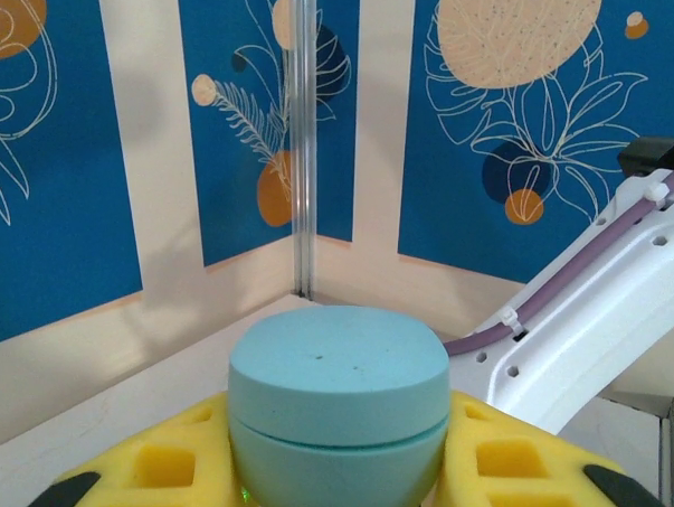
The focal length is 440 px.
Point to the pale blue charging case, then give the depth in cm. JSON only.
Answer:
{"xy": [335, 376], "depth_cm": 6.5}

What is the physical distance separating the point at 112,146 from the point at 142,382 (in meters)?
0.363

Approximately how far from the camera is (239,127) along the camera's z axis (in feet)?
2.672

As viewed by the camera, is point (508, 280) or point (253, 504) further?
point (508, 280)

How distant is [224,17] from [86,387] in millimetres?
637

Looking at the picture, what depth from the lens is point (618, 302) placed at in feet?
0.669

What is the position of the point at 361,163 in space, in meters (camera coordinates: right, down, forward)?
(0.050, -0.181, 0.896)

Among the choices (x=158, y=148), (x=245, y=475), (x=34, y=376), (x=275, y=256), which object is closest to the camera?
(x=245, y=475)

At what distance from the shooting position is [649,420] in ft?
2.059

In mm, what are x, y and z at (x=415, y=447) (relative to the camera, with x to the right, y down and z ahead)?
(11, 28, 64)

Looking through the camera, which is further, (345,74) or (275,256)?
(275,256)

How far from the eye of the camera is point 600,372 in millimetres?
212

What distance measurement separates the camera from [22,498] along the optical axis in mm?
486

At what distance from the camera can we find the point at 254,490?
2.69 inches

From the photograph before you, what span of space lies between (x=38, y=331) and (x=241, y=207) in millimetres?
401

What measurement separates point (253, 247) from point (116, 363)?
1.099 ft

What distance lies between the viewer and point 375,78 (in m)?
0.829

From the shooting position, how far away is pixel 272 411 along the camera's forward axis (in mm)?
64
